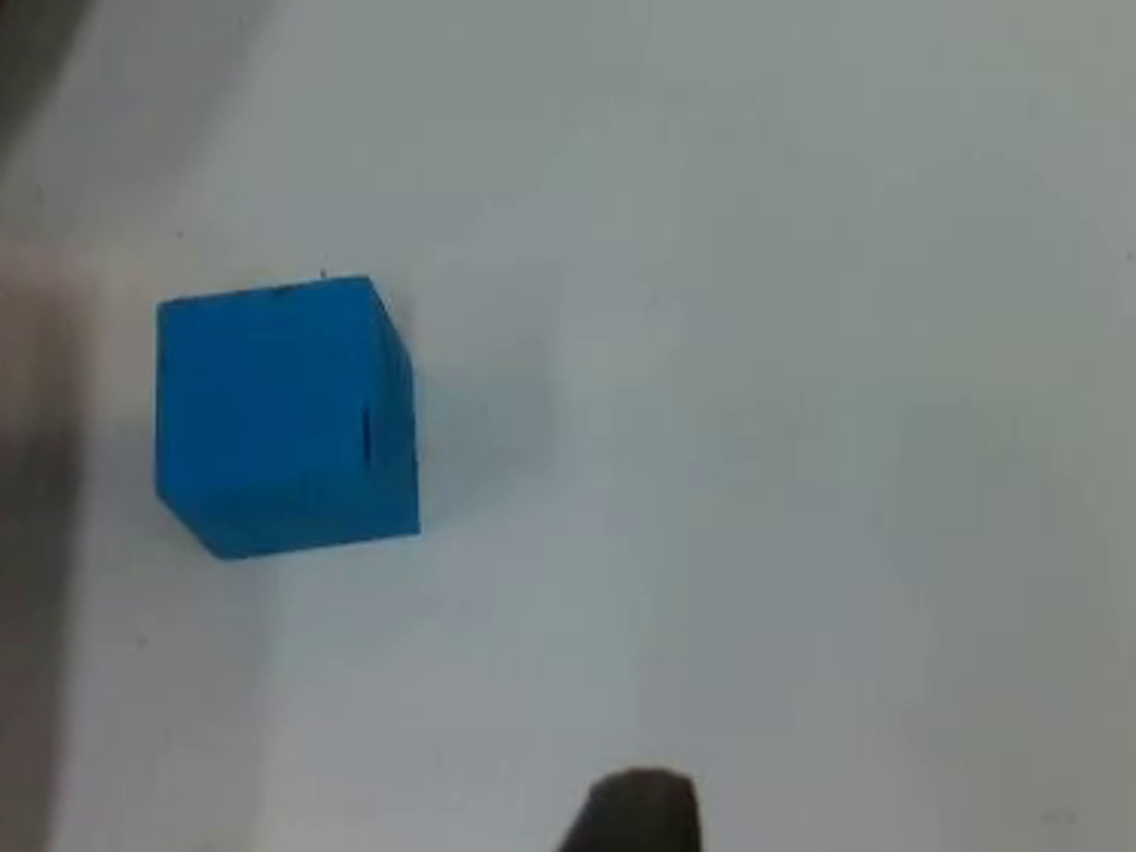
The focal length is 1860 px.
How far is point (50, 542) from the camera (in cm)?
46.7
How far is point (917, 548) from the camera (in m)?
0.456
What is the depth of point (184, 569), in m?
0.462
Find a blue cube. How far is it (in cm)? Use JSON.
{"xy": [285, 432], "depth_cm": 42.1}
